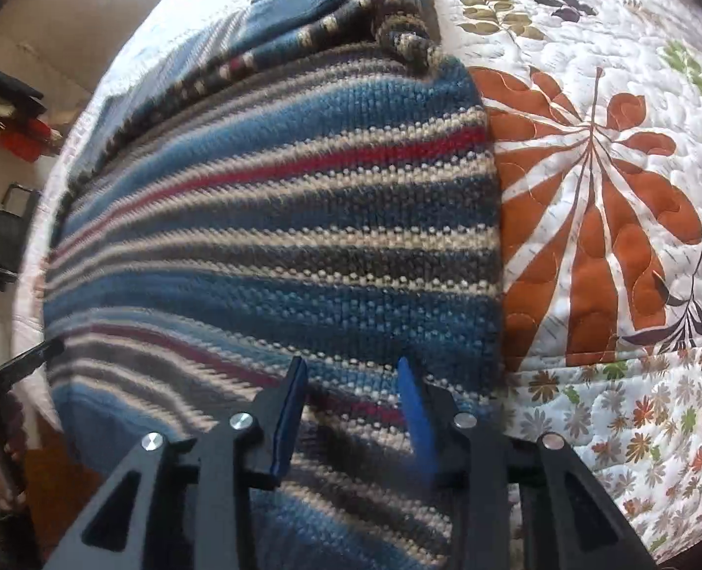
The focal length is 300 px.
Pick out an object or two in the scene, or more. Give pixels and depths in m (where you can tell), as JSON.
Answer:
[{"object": "big orange leaf", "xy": [592, 205], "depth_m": 0.095}, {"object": "striped knitted sweater", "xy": [272, 225], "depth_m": 0.142}, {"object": "white quilt", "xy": [647, 412]}]

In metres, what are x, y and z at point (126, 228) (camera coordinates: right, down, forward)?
(-0.183, -0.047, 0.194)

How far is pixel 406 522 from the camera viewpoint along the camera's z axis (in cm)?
9.7

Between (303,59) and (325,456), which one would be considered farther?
(303,59)

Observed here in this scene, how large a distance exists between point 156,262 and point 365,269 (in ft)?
0.47

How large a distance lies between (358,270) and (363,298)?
0.038 feet

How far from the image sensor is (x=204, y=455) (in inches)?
2.37

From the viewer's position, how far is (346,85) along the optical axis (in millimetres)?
137

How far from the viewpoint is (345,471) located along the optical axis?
112 mm

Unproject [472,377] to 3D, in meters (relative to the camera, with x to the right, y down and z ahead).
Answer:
(0.044, 0.034, 0.101)

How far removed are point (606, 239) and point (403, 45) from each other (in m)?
0.13

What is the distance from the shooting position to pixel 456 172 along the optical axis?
0.357 ft

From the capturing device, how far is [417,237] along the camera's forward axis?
115mm

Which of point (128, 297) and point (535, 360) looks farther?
point (128, 297)

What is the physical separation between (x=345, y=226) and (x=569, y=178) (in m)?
0.10

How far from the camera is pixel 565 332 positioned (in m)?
0.10

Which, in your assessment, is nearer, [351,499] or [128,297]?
[351,499]

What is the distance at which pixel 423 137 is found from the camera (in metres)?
0.12
